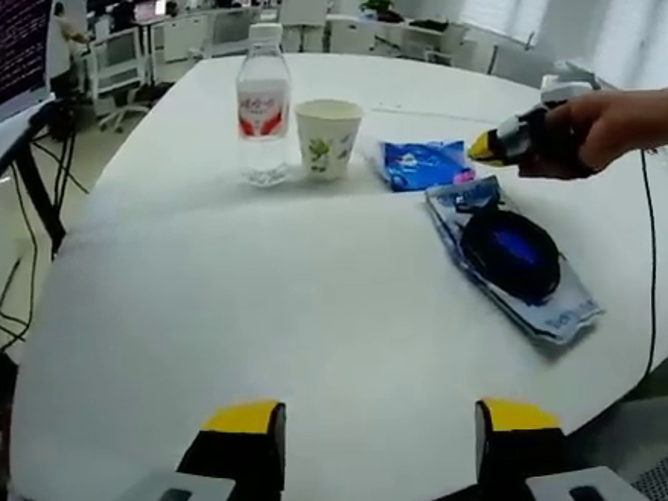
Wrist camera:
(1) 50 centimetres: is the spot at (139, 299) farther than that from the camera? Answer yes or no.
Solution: no
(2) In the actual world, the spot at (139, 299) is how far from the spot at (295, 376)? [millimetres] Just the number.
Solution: 153
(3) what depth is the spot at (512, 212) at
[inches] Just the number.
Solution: 12.0
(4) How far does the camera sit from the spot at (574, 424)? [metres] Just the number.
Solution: 0.169
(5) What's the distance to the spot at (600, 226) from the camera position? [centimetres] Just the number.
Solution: 36.1
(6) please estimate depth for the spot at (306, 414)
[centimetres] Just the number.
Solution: 18.6
